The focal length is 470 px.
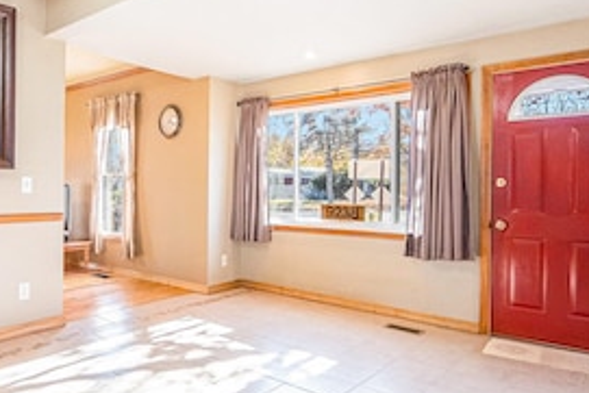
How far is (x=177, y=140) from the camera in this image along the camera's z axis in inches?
206

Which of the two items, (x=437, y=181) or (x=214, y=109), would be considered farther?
(x=214, y=109)

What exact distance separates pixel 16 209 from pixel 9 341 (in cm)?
95

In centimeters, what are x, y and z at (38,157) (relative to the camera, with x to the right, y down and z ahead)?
(-197, -30, 323)

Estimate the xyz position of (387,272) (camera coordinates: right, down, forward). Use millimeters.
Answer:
(720, 674, 4548)

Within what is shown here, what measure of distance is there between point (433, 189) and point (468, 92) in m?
0.82

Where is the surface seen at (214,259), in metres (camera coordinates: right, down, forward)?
(-0.95, 0.68, 5.06)

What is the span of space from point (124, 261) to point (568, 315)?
14.3ft

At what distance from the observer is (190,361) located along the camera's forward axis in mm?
3000

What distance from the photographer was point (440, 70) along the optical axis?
13.8 ft

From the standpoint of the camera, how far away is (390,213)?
4.70 meters

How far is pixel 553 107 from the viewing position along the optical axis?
4005mm

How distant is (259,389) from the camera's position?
270 cm

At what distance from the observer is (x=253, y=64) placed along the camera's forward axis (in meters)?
4.58

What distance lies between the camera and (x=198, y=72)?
15.6ft

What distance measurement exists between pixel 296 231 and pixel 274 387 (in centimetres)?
241

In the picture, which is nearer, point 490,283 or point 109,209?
point 490,283

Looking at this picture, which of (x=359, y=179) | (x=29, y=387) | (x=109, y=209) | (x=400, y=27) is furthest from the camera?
(x=109, y=209)

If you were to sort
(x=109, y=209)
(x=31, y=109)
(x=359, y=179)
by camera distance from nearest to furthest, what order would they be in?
(x=31, y=109) → (x=359, y=179) → (x=109, y=209)

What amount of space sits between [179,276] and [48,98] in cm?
258

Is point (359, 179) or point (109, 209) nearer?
point (359, 179)

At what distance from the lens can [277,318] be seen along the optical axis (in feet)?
13.7

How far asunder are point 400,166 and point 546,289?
1.46 meters
